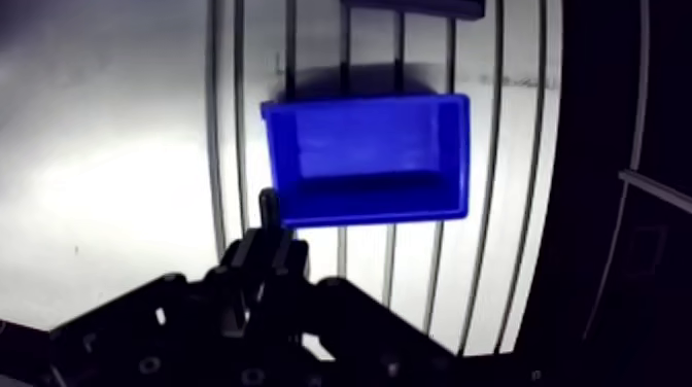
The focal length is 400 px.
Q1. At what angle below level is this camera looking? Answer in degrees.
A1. 73

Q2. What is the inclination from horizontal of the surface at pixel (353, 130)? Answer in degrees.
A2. 2

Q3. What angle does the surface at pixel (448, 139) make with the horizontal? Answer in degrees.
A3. 90

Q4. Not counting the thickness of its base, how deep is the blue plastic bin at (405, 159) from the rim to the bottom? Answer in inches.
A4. 2.6

